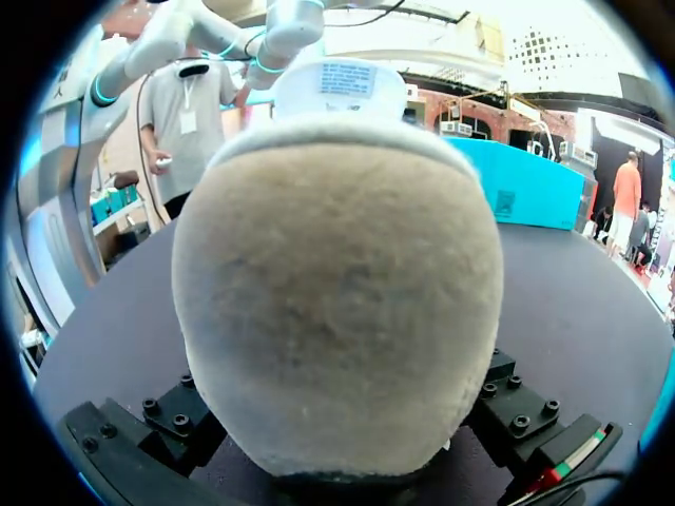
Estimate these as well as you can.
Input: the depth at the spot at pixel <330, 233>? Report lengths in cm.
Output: 3.8
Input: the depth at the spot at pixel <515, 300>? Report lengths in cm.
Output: 16.4
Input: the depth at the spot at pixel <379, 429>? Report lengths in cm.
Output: 3.9
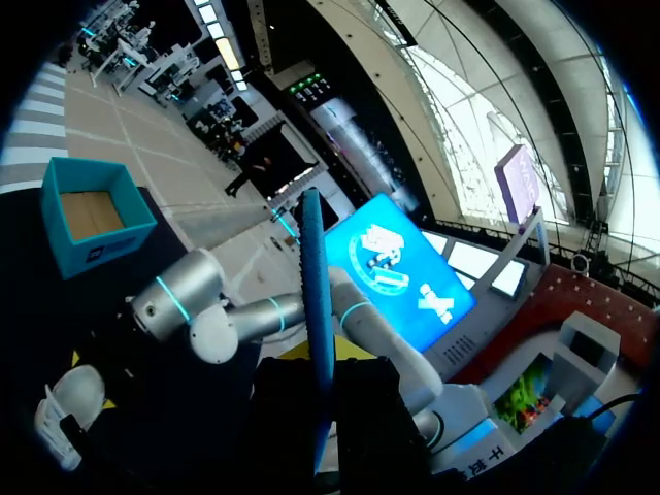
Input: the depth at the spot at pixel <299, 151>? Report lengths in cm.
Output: 675.3
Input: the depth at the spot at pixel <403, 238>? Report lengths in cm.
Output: 139.2
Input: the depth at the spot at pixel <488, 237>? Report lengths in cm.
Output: 378.8
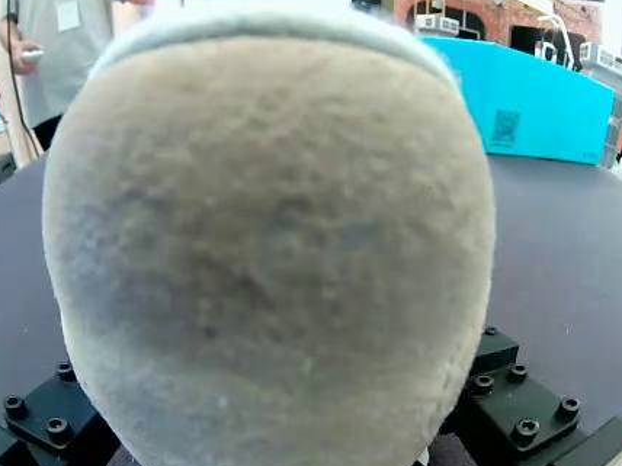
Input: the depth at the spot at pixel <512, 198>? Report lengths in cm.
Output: 24.8
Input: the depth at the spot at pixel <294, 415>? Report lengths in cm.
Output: 4.2
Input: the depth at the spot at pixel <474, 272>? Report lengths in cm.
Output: 4.5
